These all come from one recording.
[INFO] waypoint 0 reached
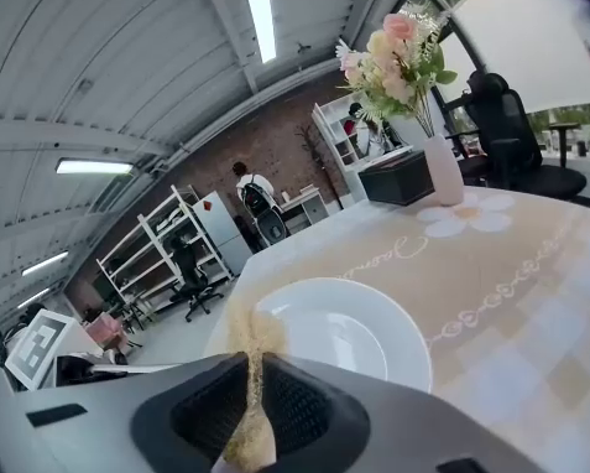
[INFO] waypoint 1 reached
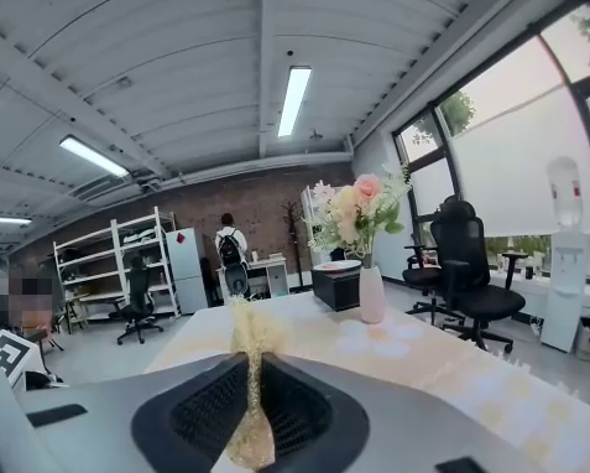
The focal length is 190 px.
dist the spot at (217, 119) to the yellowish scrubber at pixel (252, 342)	296 cm
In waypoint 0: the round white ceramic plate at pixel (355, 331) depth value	14 cm
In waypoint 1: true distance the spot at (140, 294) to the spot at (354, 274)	257 cm
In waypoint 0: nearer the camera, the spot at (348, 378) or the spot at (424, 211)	the spot at (348, 378)
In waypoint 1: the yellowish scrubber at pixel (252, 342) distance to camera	10 cm
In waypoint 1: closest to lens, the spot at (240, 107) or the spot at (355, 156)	the spot at (240, 107)
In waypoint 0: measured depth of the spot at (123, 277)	306 cm
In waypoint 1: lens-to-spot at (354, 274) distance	50 cm
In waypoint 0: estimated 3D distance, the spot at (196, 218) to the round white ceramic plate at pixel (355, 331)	325 cm
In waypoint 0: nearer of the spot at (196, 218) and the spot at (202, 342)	the spot at (202, 342)
